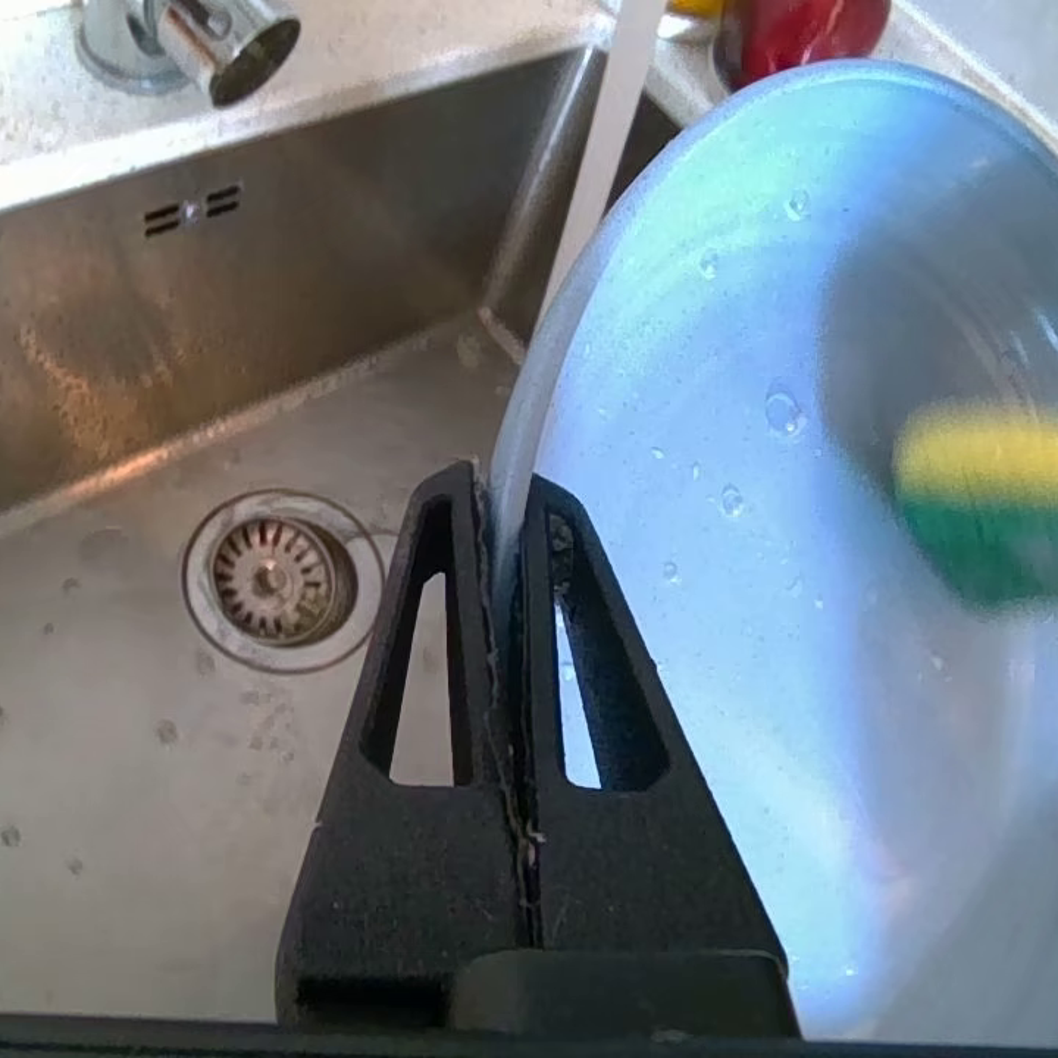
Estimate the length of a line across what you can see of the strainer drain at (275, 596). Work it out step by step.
Physical span: about 10.7 cm
Edges: (250, 663), (313, 495)
Span in pixels = sqrt((313 - 250)^2 + (663 - 495)^2) = 179 px
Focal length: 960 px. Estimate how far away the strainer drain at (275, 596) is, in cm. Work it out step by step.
Depth = focal length * physical span / span in pixels = 960 * 10.7 / 179 = 57.4 cm
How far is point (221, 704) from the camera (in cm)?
50.3
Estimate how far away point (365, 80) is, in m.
0.406
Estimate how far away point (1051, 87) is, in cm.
51.2
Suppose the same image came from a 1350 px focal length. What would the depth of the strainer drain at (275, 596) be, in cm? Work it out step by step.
Depth = focal length * physical span / span in pixels = 1350 * 10.7 / 179 = 80.7 cm
